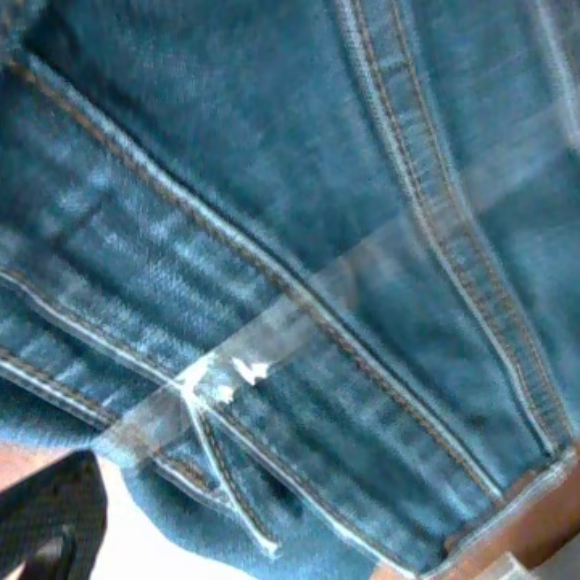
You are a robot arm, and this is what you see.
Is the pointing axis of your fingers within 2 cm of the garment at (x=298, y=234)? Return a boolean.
False
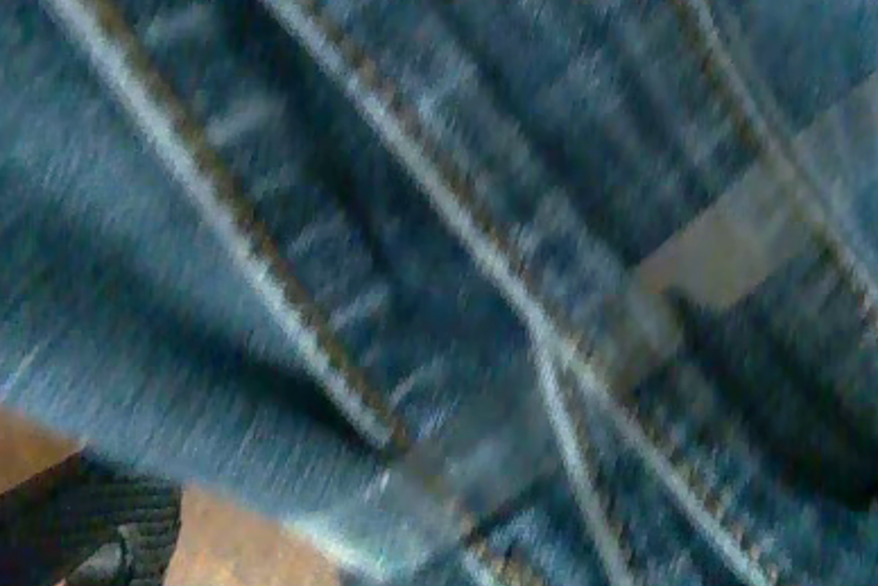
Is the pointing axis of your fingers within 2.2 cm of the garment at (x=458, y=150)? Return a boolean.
False
